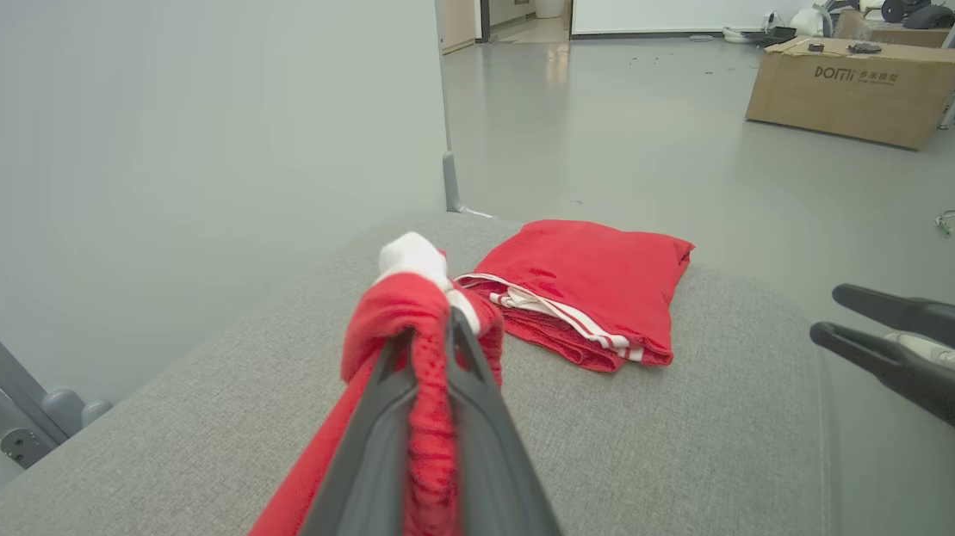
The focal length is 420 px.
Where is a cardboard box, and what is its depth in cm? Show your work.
Location: (850, 87)
Edges: (853, 138), (861, 41)
Span in pixels = √((861 - 853)² + (138 - 41)²) = 97 px
True span ≈ 32.5 cm
Distance = focal length × true span / span in pixels = 420 × 32.5 / 97 = 140.7 cm
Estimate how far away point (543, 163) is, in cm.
162.3
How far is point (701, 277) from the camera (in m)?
0.41
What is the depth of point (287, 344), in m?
0.38
